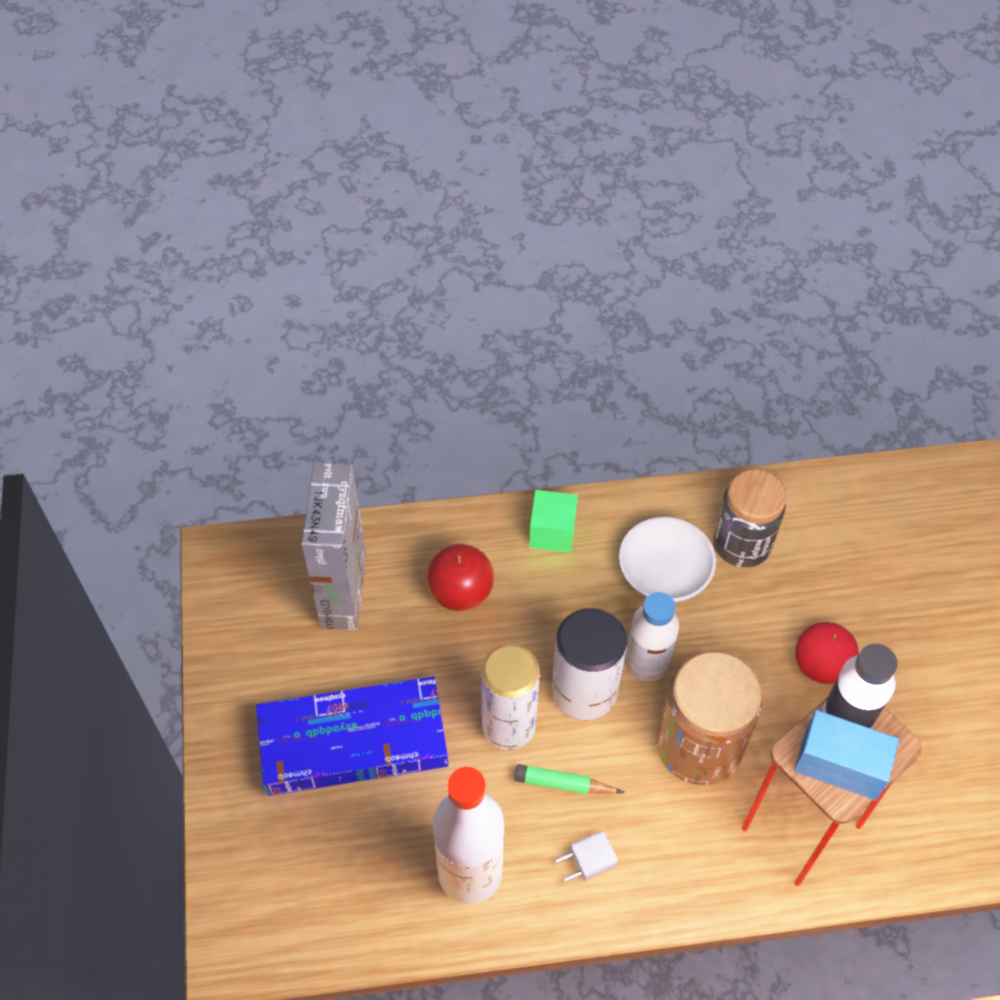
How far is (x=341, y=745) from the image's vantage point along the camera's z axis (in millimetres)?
1325

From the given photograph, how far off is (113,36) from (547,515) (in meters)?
2.324

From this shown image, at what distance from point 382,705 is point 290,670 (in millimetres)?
115

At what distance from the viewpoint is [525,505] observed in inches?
59.32

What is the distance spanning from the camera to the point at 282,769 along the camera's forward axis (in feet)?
4.305

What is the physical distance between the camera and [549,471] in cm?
261.9

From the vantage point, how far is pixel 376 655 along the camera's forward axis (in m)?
1.411

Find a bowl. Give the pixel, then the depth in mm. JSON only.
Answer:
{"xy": [667, 558], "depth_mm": 1468}

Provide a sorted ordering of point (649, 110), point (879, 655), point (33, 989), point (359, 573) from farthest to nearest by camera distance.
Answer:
1. point (649, 110)
2. point (359, 573)
3. point (33, 989)
4. point (879, 655)

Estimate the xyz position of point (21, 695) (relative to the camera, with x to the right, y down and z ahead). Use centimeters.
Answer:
(-44.7, 18.3, 129.5)

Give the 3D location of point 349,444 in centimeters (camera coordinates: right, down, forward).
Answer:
(-28.8, -10.6, 264.9)

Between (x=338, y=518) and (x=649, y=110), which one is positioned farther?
(x=649, y=110)

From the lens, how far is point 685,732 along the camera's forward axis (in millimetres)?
1251

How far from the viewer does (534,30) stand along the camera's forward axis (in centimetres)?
327.4

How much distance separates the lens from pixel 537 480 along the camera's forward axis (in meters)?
2.609

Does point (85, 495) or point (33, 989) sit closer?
point (33, 989)

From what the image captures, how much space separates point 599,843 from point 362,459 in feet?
4.746

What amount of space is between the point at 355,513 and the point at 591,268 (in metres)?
1.635
